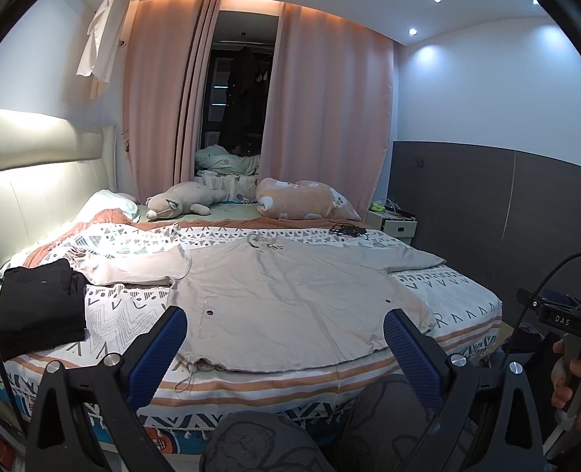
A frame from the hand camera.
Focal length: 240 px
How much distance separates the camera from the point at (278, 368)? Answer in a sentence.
The point at (278, 368) has a depth from the camera of 14.1 in.
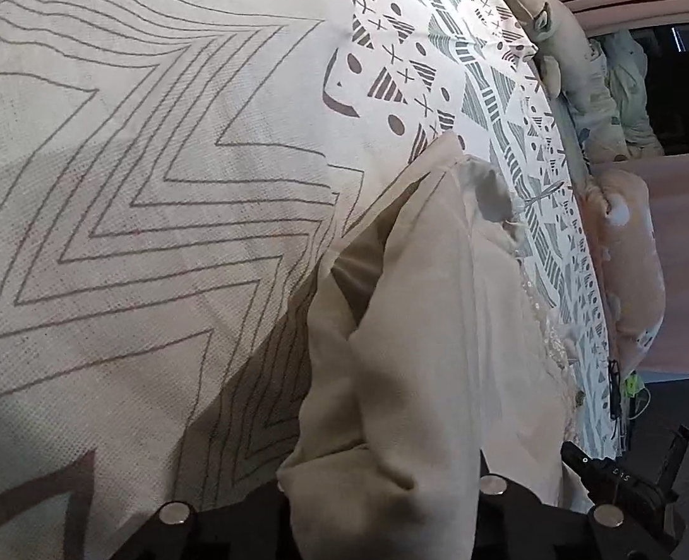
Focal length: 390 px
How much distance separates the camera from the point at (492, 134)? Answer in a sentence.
The point at (492, 134) has a depth from the camera of 15.1 in.
